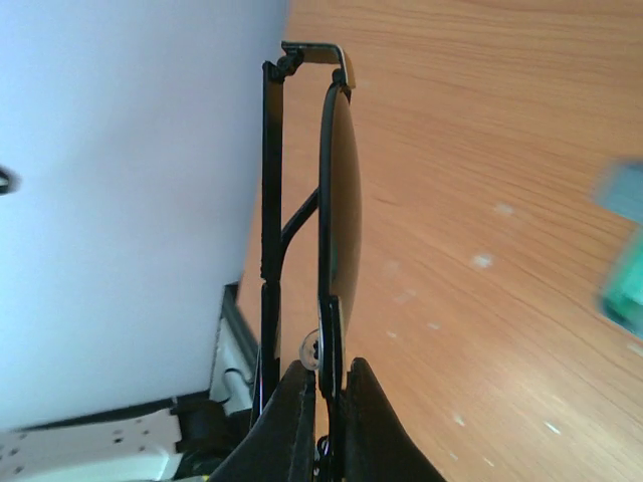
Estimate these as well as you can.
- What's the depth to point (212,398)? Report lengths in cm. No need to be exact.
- about 85 centimeters
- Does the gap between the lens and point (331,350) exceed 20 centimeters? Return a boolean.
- false
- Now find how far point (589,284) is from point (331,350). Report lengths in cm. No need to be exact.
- about 20 centimeters
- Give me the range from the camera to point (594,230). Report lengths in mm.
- about 212 millimeters
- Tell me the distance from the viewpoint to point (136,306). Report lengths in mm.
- about 715 millimeters
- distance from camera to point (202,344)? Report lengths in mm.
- about 822 millimeters
